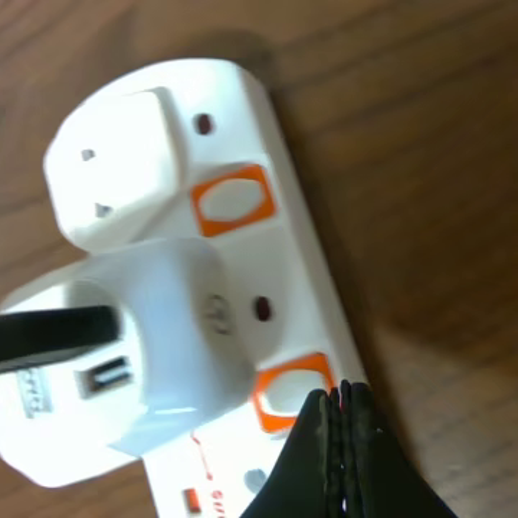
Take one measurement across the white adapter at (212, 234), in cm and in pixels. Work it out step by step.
True size ≈ 12.1 cm
Opposite edges: (147, 473), (255, 79)
Apparent size = √((255 - 147)² + (473 - 79)²) = 409 px
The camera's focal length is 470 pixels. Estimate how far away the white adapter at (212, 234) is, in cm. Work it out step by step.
Depth = focal length · true size / apparent size = 470 · 12.1 / 409 = 13.9 cm
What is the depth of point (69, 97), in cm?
18.5
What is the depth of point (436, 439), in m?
0.131
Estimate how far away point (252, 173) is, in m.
0.131
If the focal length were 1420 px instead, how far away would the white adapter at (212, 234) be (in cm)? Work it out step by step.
Depth = focal length · true size / apparent size = 1420 · 12.1 / 409 = 42.0 cm
